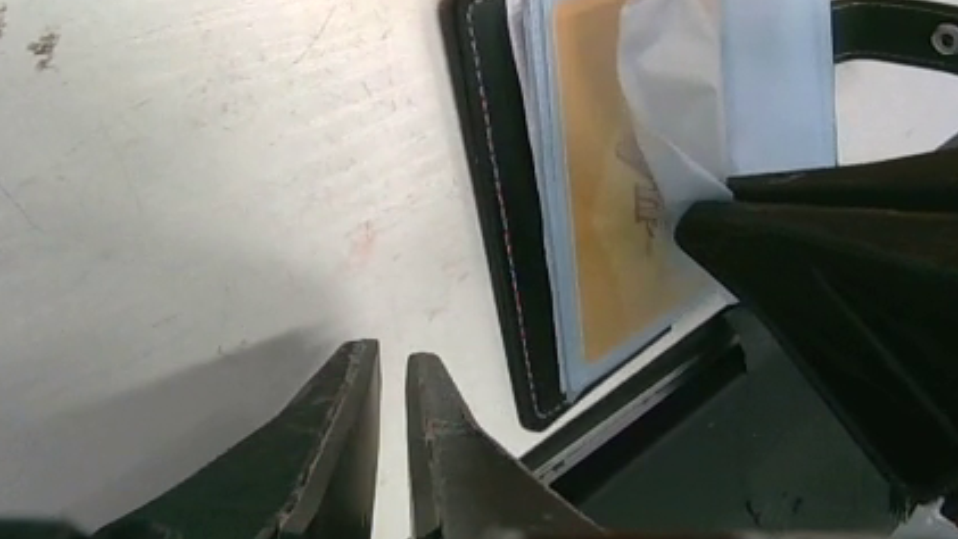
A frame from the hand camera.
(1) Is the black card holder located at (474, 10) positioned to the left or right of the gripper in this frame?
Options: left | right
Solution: right
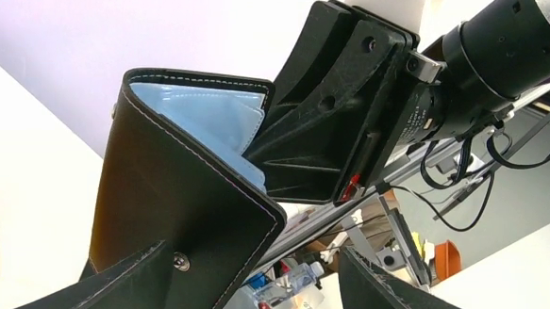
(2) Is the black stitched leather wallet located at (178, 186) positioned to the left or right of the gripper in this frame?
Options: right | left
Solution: left
